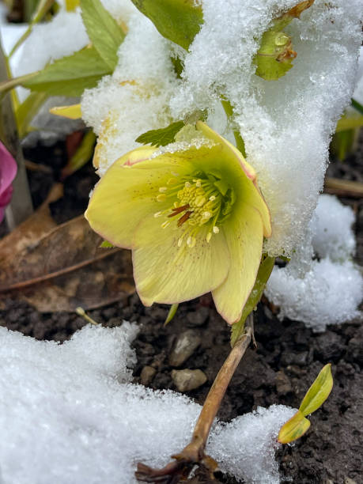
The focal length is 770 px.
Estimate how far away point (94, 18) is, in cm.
30.2
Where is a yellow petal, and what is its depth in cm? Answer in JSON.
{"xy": [240, 261], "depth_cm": 26.4}
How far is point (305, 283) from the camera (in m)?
0.318
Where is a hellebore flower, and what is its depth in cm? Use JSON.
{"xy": [185, 222], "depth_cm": 28.0}
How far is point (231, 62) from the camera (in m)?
0.262
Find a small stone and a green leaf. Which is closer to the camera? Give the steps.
Small stone: pixel (184, 347), depth ≈ 30.3 cm
Green leaf: pixel (253, 296), depth ≈ 26.5 cm
Depths: 26.5 < 30.3
Closer: green leaf
